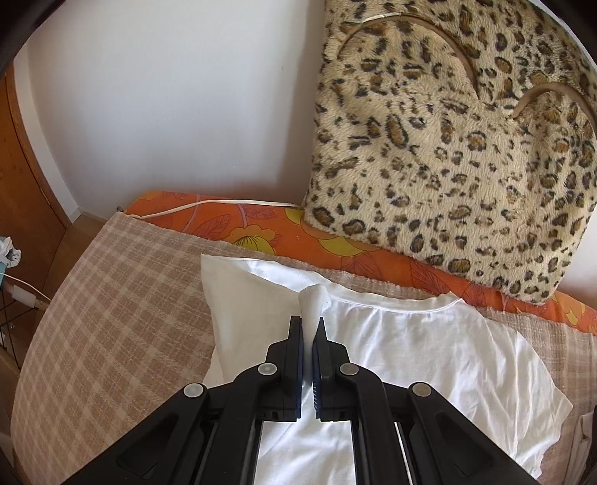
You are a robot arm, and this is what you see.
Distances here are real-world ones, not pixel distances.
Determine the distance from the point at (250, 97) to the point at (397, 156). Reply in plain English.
My estimate is 22.4 centimetres.

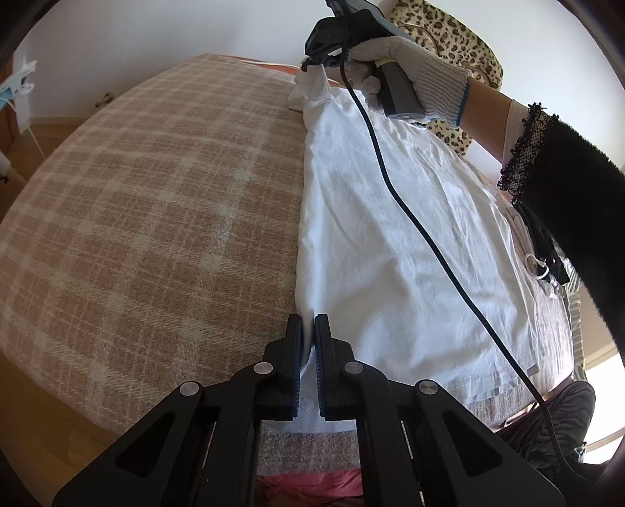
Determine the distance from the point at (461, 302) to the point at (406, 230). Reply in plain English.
My estimate is 8.2 centimetres.

